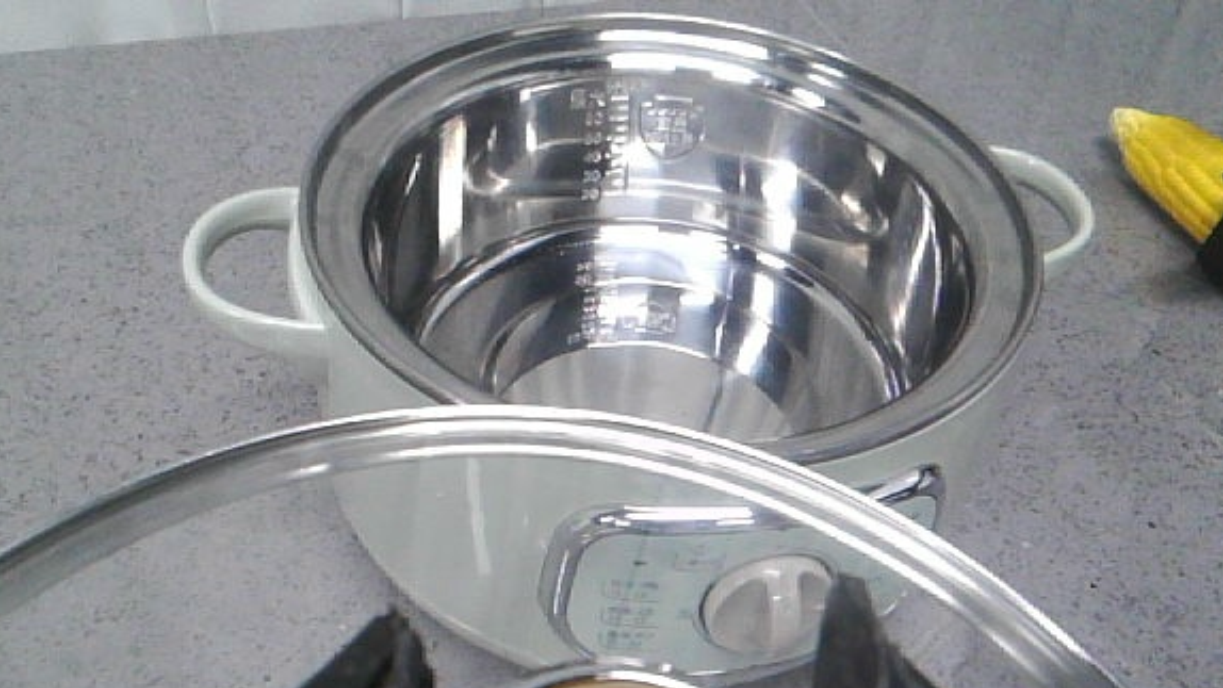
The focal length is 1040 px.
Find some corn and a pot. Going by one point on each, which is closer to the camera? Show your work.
Corn: pixel (1179, 160), depth ≈ 58.0 cm
Pot: pixel (680, 222), depth ≈ 44.5 cm
Comparison: 44.5 < 58.0
Closer: pot
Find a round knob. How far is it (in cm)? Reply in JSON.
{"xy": [761, 608], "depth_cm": 29.4}
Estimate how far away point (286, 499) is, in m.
0.416
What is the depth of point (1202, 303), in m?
0.544
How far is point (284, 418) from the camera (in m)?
0.446
